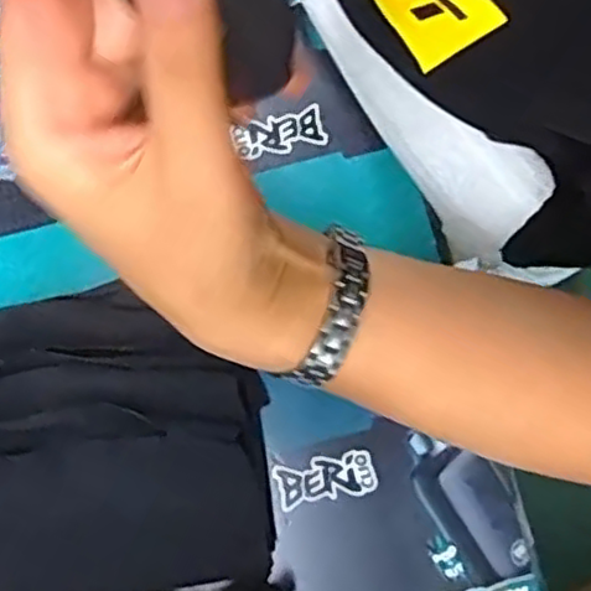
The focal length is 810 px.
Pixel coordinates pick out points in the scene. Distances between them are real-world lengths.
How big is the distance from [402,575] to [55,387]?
0.533 feet

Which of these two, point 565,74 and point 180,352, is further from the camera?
point 180,352

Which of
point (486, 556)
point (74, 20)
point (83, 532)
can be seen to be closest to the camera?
point (74, 20)

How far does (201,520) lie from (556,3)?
0.699ft

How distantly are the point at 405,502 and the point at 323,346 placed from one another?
0.333 ft

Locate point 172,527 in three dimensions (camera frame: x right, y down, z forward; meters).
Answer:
(-0.046, 0.088, 0.303)

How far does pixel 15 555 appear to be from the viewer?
30.3 cm

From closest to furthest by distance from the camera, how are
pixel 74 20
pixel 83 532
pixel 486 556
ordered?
1. pixel 74 20
2. pixel 83 532
3. pixel 486 556

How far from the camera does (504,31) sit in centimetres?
22.2

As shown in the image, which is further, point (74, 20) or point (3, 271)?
point (3, 271)

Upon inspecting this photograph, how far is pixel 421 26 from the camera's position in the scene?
243 mm

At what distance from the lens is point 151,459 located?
31.1 cm

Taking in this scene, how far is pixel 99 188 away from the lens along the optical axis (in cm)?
21.8

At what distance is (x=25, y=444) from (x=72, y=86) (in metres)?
0.16

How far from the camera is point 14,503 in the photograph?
0.31 meters

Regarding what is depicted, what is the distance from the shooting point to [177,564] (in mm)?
301

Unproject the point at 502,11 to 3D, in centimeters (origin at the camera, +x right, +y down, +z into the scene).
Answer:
(5.5, -7.5, 21.7)

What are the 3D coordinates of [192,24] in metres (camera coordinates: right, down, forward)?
(-0.024, -0.064, 0.190)

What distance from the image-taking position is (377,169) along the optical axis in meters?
0.37

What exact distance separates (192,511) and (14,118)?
0.534 feet

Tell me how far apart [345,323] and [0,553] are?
0.16 metres

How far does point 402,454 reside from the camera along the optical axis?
13.51 inches

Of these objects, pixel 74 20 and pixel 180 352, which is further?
pixel 180 352
